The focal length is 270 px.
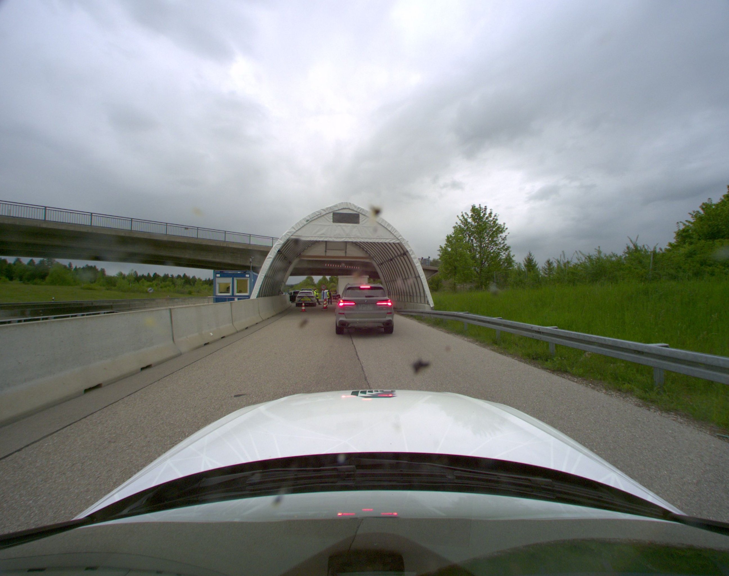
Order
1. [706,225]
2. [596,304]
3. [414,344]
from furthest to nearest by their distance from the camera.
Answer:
[706,225] > [596,304] > [414,344]

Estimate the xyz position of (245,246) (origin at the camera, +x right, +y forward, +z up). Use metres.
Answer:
(-13.57, 29.74, 4.30)

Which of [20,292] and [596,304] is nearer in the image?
[596,304]

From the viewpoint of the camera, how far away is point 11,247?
975 inches

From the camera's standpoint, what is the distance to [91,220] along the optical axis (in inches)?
899

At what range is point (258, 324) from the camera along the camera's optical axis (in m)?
12.4

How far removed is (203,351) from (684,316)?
36.8 feet

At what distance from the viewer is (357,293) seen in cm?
876

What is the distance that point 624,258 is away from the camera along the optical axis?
1600 centimetres

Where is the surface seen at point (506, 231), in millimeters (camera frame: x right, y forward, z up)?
(15664, 31223, 6206)

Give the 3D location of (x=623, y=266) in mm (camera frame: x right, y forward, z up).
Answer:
(11763, 12622, 909)

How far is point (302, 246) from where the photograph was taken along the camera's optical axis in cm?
2342

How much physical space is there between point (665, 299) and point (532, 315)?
3225 mm

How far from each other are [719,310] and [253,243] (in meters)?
32.4

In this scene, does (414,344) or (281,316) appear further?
(281,316)

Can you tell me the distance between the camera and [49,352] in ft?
12.8

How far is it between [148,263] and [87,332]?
38.1m

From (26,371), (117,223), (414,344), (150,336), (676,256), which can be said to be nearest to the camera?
(26,371)

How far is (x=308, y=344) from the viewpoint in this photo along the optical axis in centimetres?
757

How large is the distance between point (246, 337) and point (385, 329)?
15.0 feet

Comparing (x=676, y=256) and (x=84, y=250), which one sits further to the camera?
(x=84, y=250)

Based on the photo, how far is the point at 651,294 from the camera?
24.8 feet

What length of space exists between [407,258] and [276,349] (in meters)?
13.0
